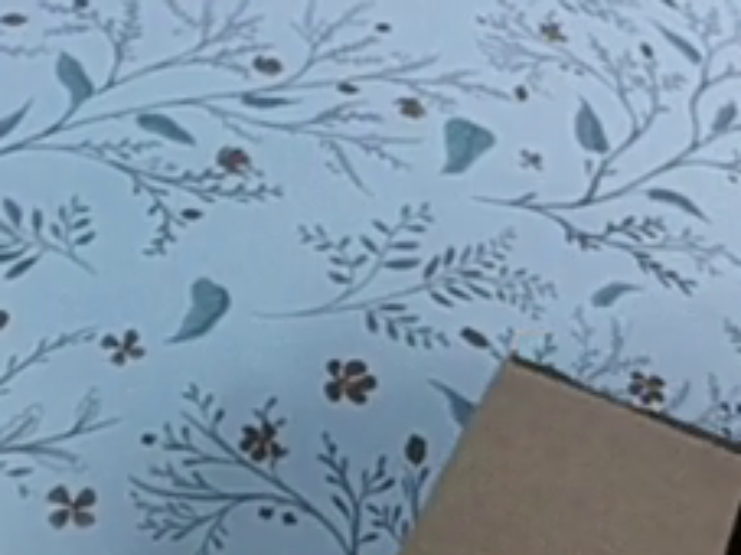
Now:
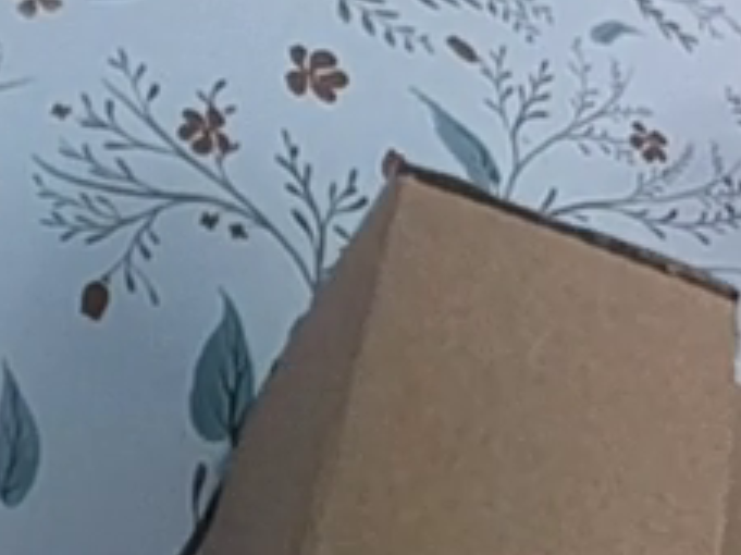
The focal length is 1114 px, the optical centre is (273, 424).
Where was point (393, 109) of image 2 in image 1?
[415, 401]
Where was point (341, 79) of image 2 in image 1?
[370, 383]
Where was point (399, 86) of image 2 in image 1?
[420, 380]
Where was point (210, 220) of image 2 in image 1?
[267, 512]
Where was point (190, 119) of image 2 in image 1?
[249, 433]
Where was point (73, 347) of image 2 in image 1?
out of view
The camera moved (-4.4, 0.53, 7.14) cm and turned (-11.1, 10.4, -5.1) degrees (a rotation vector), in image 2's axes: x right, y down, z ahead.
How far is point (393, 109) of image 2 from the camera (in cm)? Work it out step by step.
In image 1: (415, 401)
Lens distortion: too large to triangulate
Estimated depth ≈ 26.2 cm
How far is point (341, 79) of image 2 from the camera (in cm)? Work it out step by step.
In image 1: (370, 383)
Lens distortion: too large to triangulate
Estimated depth ≈ 25.8 cm
